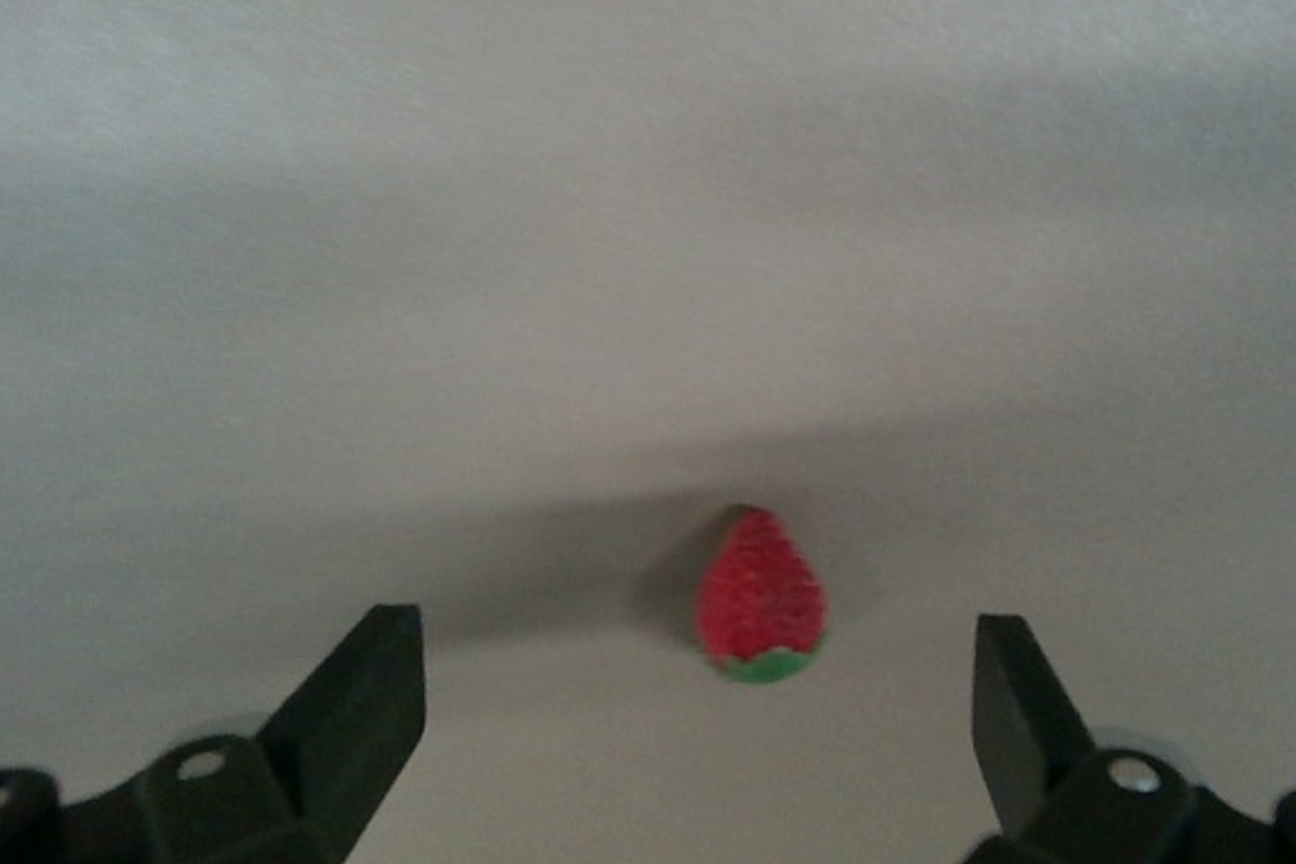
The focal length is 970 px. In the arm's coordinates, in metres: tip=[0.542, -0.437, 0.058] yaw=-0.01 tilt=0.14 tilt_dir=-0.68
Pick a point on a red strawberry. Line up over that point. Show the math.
Red strawberry: at (760, 599)
Going straight down, the gripper lands at: (686, 526)
Offset right in the picture: about 0.014 m
Offset up in the picture: about -0.008 m
Picture right, in the arm's axes = (cos(yaw), sin(yaw)) = (cos(-0.01), sin(-0.01)) = (1.000, -0.010)
Picture up, in the arm's axes = (-sin(yaw), cos(yaw)) = (0.010, 1.000)
Move = offset right * picture right + offset up * picture up = 0.014 * (1.000, -0.010) + (-0.008) * (0.010, 1.000) = (0.014, -0.008) m
New position = tip + move = (0.542, -0.437) + (0.014, -0.008) = (0.556, -0.445) m
Length of the move = sqrt(0.014^2 + (-0.008)^2) = 0.016 m
Already lined up (within 0.02 m)? 0.016 < 0.02, so yes
